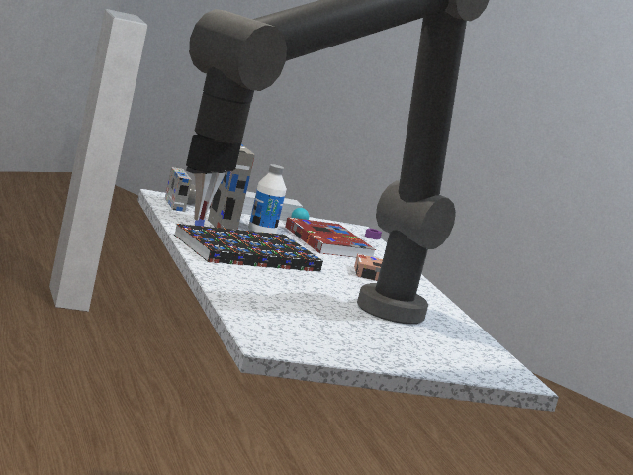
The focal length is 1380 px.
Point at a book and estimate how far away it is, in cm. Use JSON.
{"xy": [328, 237], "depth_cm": 291.4}
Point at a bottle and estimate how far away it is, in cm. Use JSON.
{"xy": [268, 201], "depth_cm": 289.6}
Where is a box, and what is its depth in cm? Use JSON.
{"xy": [178, 189], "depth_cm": 291.8}
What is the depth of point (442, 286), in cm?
571.0
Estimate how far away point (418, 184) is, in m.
2.447
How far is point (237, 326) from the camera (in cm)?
224.6
